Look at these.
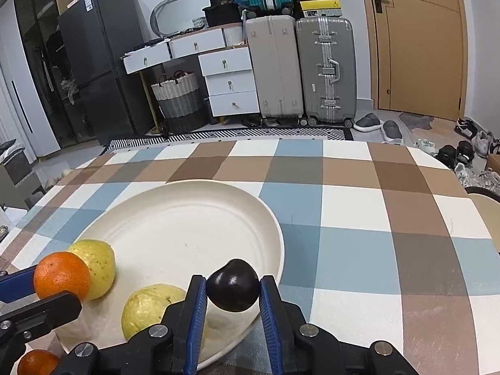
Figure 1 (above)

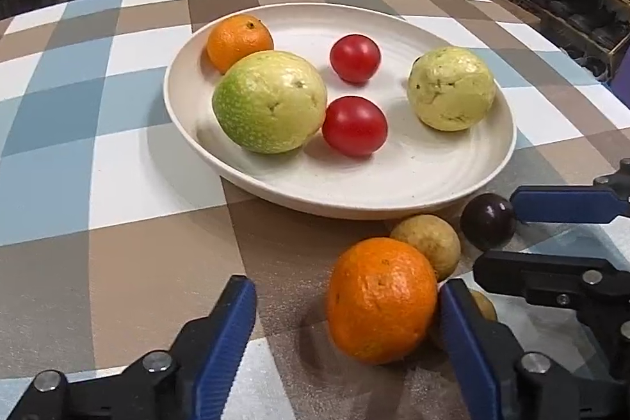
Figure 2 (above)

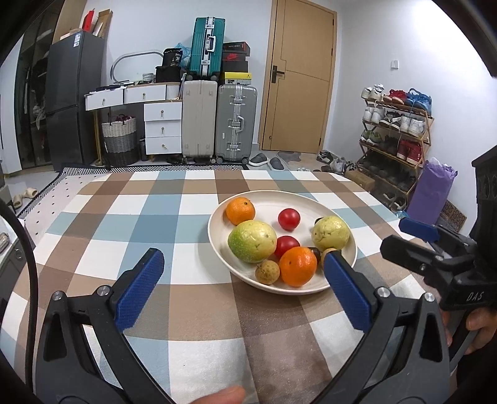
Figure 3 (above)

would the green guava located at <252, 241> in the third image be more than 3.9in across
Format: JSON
{"estimate": false}
